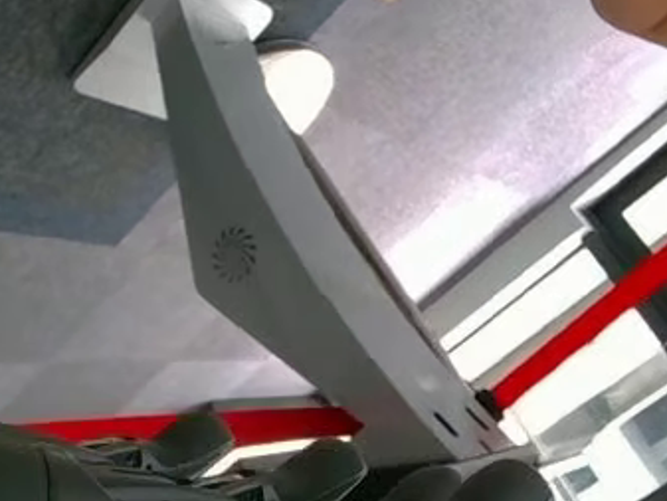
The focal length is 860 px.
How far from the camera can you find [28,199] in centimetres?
180.0

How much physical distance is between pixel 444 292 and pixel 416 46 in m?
1.702

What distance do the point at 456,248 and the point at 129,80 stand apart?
1.942m

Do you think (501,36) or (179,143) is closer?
(179,143)

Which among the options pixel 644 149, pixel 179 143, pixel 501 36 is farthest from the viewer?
pixel 644 149

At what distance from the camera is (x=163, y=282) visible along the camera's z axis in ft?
7.694

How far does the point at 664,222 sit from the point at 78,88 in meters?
2.769

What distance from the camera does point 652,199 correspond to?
3.564 meters

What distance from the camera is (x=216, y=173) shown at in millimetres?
1405

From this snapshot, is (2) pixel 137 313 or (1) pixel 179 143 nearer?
(1) pixel 179 143

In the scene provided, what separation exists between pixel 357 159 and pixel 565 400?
1.836 m

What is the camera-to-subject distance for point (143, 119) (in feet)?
5.880

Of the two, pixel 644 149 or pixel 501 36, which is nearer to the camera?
pixel 501 36

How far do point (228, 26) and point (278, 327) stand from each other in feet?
2.102

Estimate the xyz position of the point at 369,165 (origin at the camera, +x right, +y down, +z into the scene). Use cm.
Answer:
(10.2, -24.3, 247.2)

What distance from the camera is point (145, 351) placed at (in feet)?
8.587

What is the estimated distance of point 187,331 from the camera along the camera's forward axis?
2650mm

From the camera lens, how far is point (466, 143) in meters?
2.663

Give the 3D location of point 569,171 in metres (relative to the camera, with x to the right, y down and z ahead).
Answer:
(0.905, -0.302, 3.307)

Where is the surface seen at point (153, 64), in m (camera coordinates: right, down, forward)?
(-0.341, -0.352, 1.621)

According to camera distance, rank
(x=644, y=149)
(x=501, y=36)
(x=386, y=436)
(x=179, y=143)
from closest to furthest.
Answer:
(x=386, y=436) → (x=179, y=143) → (x=501, y=36) → (x=644, y=149)

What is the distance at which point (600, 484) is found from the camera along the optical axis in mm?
3526

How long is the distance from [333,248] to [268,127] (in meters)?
0.274
